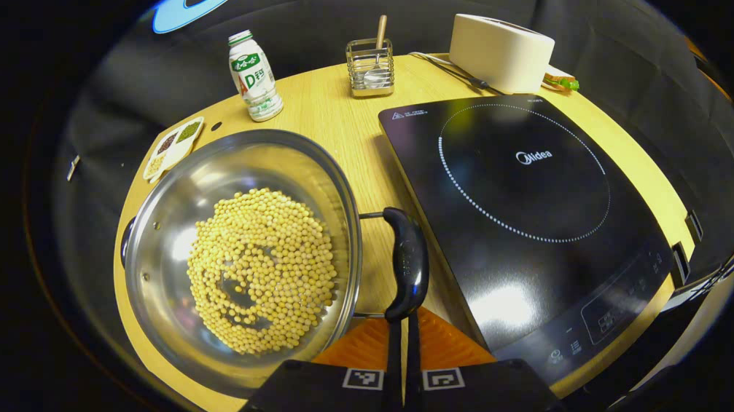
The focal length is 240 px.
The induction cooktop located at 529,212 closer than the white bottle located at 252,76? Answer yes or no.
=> Yes
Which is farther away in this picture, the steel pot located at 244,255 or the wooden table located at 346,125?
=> wooden table
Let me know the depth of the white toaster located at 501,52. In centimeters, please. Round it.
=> 25
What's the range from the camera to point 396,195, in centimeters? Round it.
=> 24
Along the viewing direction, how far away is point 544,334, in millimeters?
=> 101
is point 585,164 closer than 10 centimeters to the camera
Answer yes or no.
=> No
